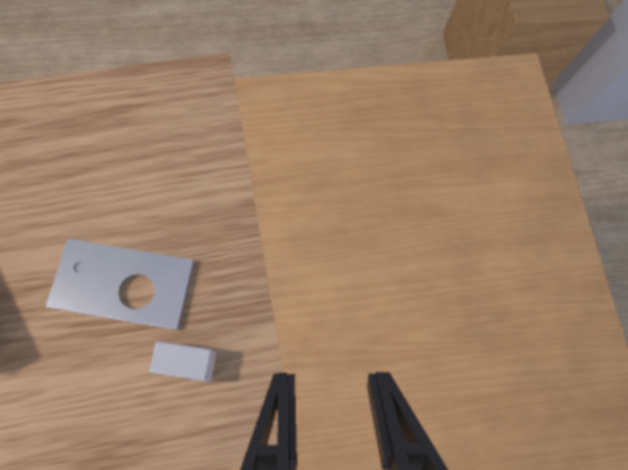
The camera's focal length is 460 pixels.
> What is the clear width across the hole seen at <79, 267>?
About 0.012 metres.
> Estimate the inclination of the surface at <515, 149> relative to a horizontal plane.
About 0°.
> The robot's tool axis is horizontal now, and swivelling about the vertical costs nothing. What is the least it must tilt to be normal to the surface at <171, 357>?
About 90°.
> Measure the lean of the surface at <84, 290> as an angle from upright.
About 90°.
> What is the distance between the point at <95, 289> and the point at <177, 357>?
About 0.113 metres.
